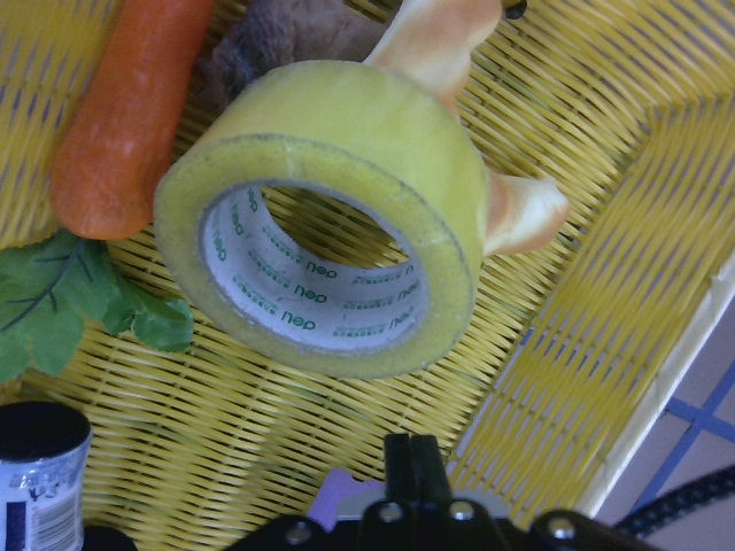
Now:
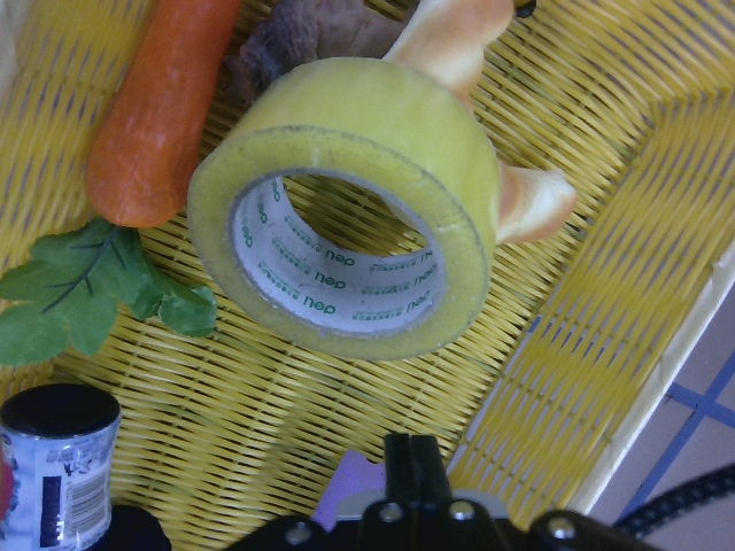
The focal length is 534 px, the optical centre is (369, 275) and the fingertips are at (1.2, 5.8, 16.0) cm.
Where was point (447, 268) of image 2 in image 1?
[430, 285]
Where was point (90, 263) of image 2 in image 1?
[55, 277]
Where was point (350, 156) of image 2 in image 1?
[324, 167]
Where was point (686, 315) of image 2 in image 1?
[683, 329]
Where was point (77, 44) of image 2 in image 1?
[37, 44]
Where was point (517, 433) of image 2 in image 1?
[508, 450]
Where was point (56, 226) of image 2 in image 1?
[20, 238]
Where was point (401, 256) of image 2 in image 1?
[386, 268]
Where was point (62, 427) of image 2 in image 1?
[27, 450]
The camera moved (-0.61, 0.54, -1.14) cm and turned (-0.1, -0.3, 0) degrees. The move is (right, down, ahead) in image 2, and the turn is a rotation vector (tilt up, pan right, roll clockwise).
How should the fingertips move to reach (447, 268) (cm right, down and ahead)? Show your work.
Same point in image 1: (430, 285)
Lens distortion: small
Corrected for the turn = (430, 285) rotated by (0.1, 0.3, 0) degrees = (433, 284)
Disparity in y = 284 - 268 = 16 px
Pixels from centre = 284 - 275 = 9 px
Depth = (focal length * move down - pixels from centre * move ahead) / disparity = (534 * 0.54 - 9 * (-1.14)) / 16 = (288.36 - (-10.26)) / 16 = 298.62 / 16 = 18.7 cm
Right of the camera = (x - centre x) * depth / focal length = (447 - 369) * 18.7 / 534 = 2.7 cm
Down from the camera = (y - centre y) * depth / focal length = (268 - 275) * 18.7 / 534 = -0.2 cm
Offset = (right, down, depth) - fingertips = (2.7, -0.2, 18.7) - (1.2, 5.8, 16.0) = (1.5, -6.0, 2.7) cm
Would closing now pinch that exact spot? no
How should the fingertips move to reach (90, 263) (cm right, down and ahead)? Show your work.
Same point in image 1: (55, 277)
Lens distortion: small
Corrected for the turn = (55, 277) rotated by (0.1, 0.3, 0) degrees = (59, 276)
Disparity in x = 59 - 90 = -31 px
Pixels from centre = 59 - 369 = -310 px
Depth = (focal length * move right - pixels from centre * move ahead) / disparity = (534 * (-0.61) - (-310) * (-1.14)) / (-31) = (-325.74 - 353.4) / (-31) = -679.14 / (-31) = 21.9 cm
Right of the camera = (x - centre x) * depth / focal length = (90 - 369) * 21.9 / 534 = -11.4 cm
Down from the camera = (y - centre y) * depth / focal length = (263 - 275) * 21.9 / 534 = -0.5 cm
Offset = (right, down, depth) - fingertips = (-11.4, -0.5, 21.9) - (1.2, 5.8, 16.0) = (-12.6, -6.3, 5.9) cm
Would closing now pinch that exact spot? no
